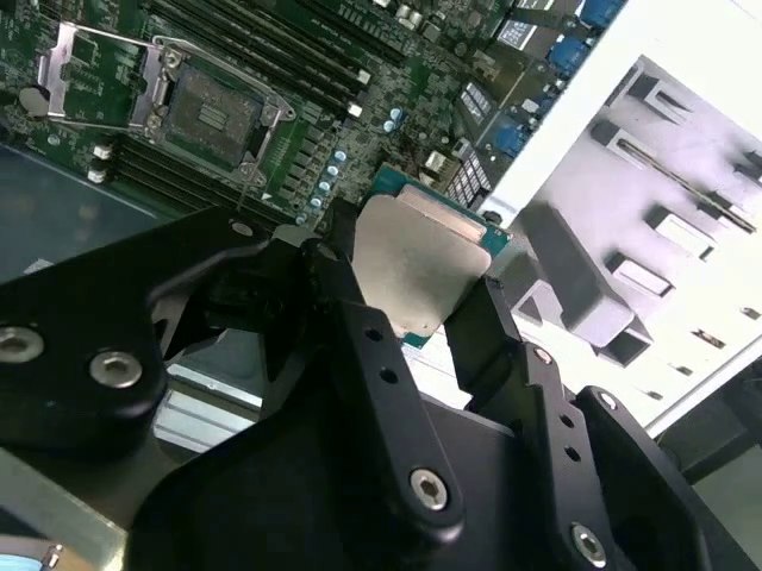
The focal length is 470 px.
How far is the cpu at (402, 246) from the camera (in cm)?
15.1
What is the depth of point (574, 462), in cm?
8.2
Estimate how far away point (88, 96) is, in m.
0.330
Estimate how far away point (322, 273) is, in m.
0.101
